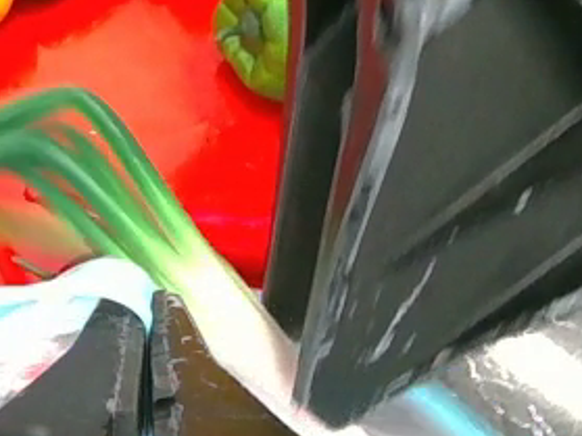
The camera sees pixel [142, 255] at a depth of 7.0 inches.
From the lens, pixel [288, 124] is about 6.7 inches away.
In the real scene, pixel [142, 255] and pixel [288, 124] are separated by 1.7 inches, point to point.
Relative to the camera, pixel [280, 232] sits at a depth of 6.9 inches.
A straight line from pixel [311, 82] to pixel [280, 232] would be 1.3 inches long.
Checking pixel [311, 82] against pixel [217, 380], the one with less depth is pixel [217, 380].
Pixel [167, 320] sits 5.2 inches from the camera.
From the viewpoint of this photo, pixel [437, 213] is 5.5 inches away.
